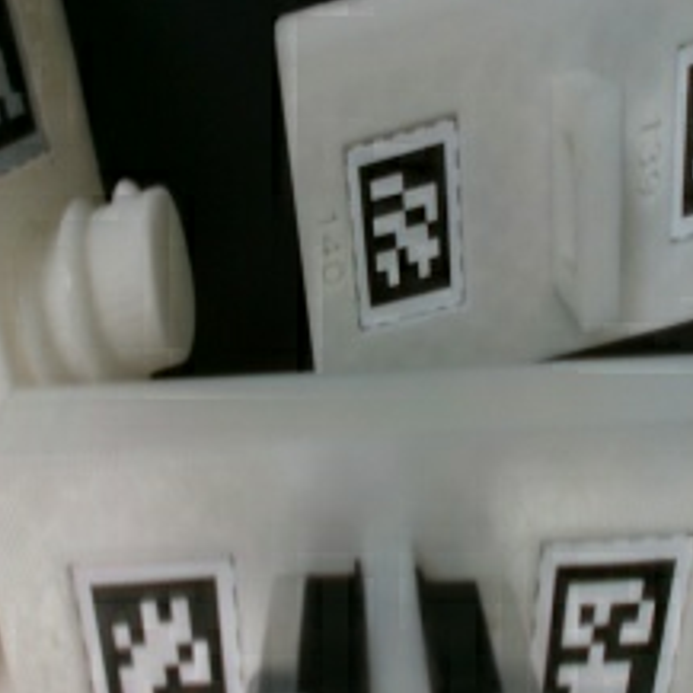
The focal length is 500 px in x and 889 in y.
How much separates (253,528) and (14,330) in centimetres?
5.5

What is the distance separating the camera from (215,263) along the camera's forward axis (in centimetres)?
13.2

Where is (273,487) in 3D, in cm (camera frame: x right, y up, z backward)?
(-1.1, -1.1, -7.3)

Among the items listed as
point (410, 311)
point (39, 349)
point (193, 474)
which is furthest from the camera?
point (410, 311)

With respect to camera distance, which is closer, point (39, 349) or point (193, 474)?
point (193, 474)

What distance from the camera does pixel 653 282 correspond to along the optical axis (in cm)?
12.1

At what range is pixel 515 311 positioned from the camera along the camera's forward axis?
0.122 metres

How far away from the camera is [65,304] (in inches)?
3.75

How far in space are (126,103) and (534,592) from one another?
109mm

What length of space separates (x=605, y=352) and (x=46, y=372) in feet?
0.416

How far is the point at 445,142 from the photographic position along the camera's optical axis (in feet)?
0.375

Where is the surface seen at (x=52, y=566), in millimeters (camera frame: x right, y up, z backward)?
(-43, -18, -75)

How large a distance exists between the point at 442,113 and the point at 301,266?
1.66 inches

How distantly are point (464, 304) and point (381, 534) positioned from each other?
57mm

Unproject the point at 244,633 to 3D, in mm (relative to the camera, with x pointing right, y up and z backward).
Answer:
(-16, -25, -79)

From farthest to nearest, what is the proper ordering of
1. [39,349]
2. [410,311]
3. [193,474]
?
[410,311] → [39,349] → [193,474]

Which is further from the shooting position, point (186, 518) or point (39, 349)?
point (39, 349)

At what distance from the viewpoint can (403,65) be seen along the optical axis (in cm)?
11.1

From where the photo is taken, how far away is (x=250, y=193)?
0.128 meters

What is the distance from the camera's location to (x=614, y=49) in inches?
4.35

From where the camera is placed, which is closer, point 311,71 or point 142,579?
point 142,579

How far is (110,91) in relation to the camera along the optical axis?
12.3 cm

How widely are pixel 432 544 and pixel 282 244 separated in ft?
0.233
